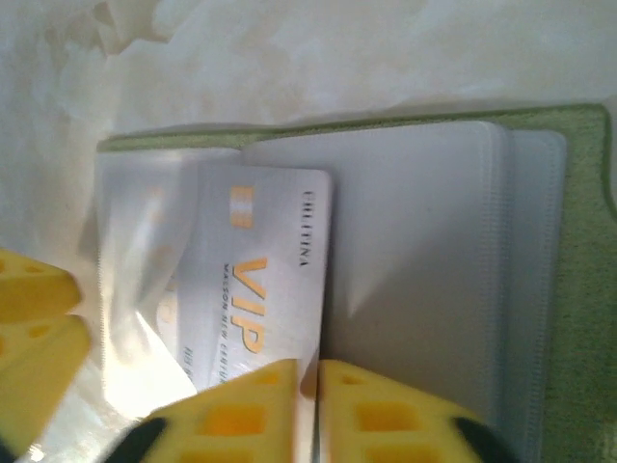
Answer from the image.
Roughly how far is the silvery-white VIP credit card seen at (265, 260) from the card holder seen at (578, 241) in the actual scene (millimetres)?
69

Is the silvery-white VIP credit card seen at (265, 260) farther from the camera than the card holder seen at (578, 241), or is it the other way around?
silvery-white VIP credit card

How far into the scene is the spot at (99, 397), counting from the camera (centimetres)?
16.2

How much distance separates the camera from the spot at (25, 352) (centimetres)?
11.0

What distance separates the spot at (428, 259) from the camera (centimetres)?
8.0

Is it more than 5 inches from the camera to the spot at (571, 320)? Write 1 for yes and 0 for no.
0

